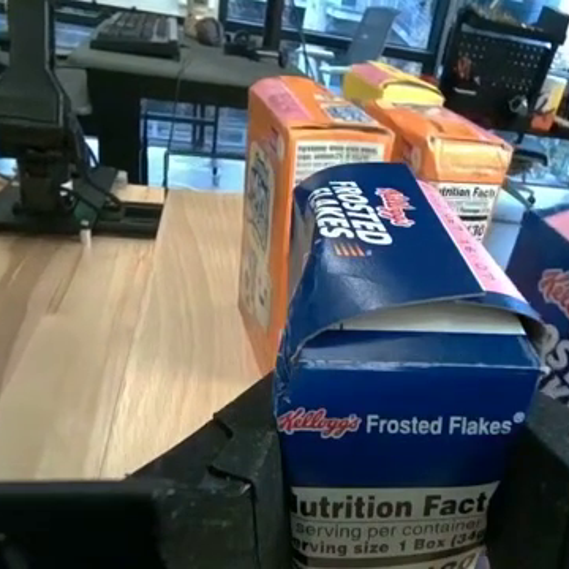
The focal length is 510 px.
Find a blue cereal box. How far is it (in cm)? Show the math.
Position in the image: (406, 373)
Opposite edges: (277, 364), (538, 368)
Size in pixels = sqrt((538 - 277)^2 + (368 - 364)^2) = 261 px
Actual size ≈ 3.6 cm
Depth = focal length * actual size / size in pixels = 510 * 3.6 / 261 = 7.0 cm
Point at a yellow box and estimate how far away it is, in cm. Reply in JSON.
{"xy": [375, 81], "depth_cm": 30.4}
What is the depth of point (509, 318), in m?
0.075
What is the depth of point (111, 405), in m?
0.406
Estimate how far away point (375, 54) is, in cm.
285.7
